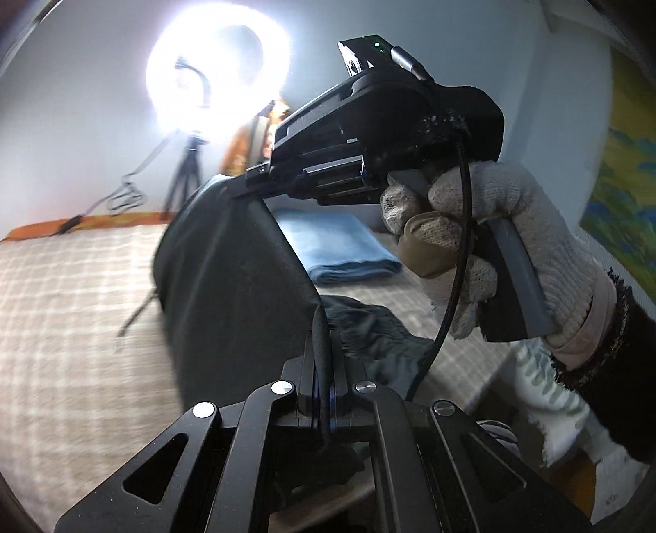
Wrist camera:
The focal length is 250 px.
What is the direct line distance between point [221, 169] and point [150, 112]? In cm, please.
21.3 cm
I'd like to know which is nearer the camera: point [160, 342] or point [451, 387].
point [160, 342]
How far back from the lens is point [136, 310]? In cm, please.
24.5 cm
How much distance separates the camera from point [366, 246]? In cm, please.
53.4 cm
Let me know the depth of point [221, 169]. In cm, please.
48.3 cm
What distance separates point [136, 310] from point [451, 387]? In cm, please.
44.3 cm
